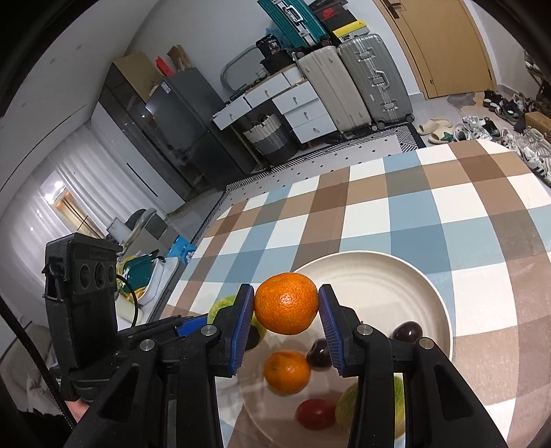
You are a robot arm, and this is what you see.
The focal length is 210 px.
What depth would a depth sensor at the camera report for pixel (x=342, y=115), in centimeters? around 145.6 cm
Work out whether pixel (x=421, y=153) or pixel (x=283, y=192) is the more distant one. pixel (x=283, y=192)
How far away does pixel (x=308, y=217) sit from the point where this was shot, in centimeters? around 35.0 cm
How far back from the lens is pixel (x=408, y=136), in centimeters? around 115.9 cm
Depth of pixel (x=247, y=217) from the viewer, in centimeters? around 47.7 cm
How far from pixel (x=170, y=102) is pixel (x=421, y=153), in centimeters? around 234.6 cm
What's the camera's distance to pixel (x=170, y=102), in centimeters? around 163.4 cm
